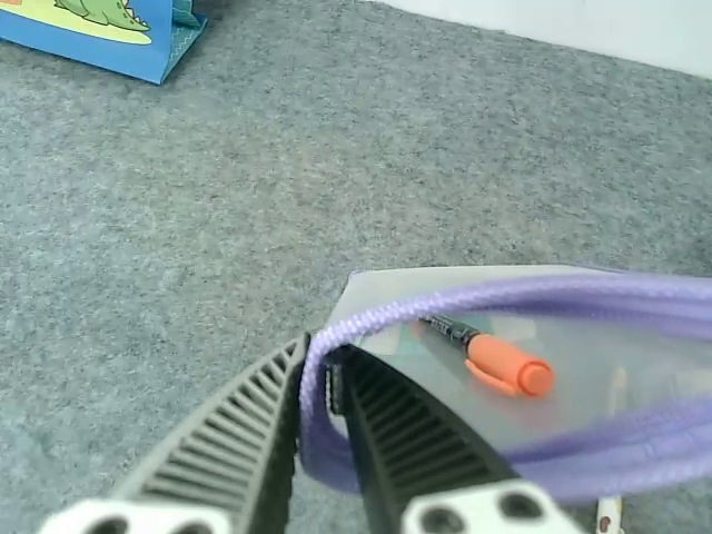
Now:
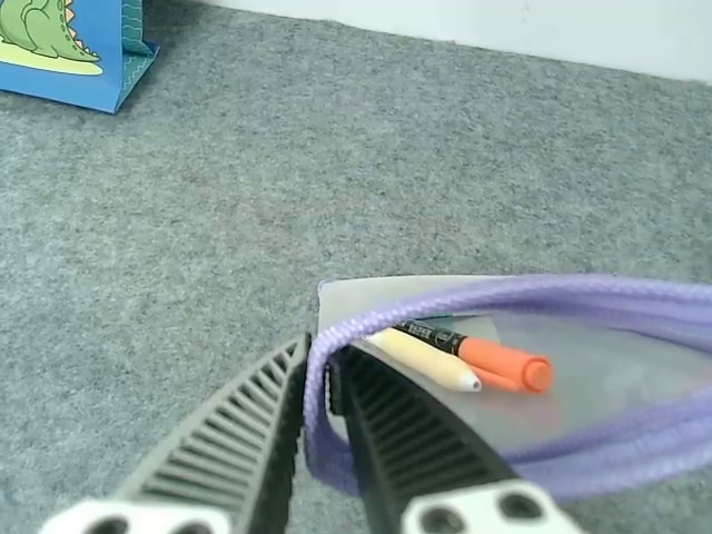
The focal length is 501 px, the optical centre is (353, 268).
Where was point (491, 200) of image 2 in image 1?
[530, 196]
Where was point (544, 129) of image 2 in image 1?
[590, 127]
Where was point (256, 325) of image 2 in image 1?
[289, 305]
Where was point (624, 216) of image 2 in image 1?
[666, 221]
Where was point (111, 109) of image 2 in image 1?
[157, 80]
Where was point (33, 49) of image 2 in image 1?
[85, 15]
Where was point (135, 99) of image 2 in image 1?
[180, 71]
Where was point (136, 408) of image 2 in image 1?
[169, 377]
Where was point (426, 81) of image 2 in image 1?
[472, 70]
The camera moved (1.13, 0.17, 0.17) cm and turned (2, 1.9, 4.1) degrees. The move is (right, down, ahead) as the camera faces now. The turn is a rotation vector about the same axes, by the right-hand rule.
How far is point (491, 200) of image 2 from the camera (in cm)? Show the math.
In image 1: (530, 196)
Lens distortion: small
Without the rotation = (530, 196) rotated by (-2, -1.9, -4.1) degrees = (506, 203)
Parallax in x = 506 - 491 = 15 px
Pixels from centre = 506 - 353 = 153 px
Depth = (focal length * move right - pixels from centre * move ahead) / parallax = (501 * 1.13 - 153 * 0.17) / 15 = (566.13 - 26.01) / 15 = 540.12 / 15 = 36.0 cm
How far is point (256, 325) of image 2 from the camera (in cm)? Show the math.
In image 1: (289, 305)
Lens distortion: small
Without the rotation = (289, 305) rotated by (-2, -1.9, -4.1) degrees = (275, 328)
Parallax in x = 275 - 256 = 19 px
Pixels from centre = 275 - 353 = -78 px
Depth = (focal length * move right - pixels from centre * move ahead) / parallax = (501 * 1.13 - (-78) * 0.17) / 19 = (566.13 - (-13.26)) / 19 = 579.39 / 19 = 30.5 cm
